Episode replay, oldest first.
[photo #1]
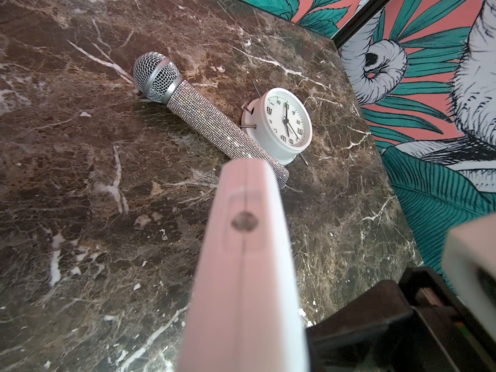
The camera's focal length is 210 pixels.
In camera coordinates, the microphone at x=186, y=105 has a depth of 25.0 centimeters.
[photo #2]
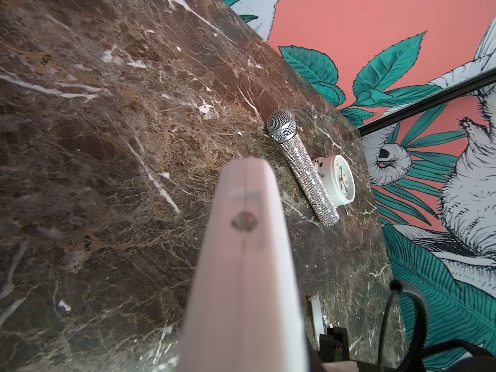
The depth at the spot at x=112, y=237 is 18.5 centimeters.
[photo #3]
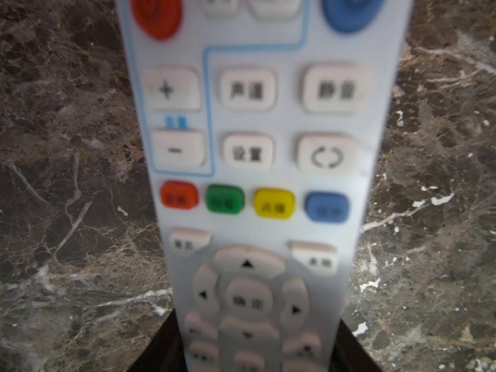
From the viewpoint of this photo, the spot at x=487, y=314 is 19.3 centimeters away.
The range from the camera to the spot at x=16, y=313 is 16.4 centimeters.
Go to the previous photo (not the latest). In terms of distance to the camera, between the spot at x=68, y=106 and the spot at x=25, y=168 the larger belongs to the spot at x=68, y=106.
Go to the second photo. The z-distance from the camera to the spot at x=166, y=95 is 25.4 centimeters.
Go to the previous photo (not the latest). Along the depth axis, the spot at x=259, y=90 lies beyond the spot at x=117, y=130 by 18.9 centimeters.
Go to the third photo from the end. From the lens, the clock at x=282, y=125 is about 32.4 centimeters away.
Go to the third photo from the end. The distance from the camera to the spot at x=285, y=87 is 43.0 centimeters.
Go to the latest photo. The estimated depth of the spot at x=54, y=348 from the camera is 16.9 centimeters.
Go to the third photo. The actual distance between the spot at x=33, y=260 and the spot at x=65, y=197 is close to 5.1 centimeters.
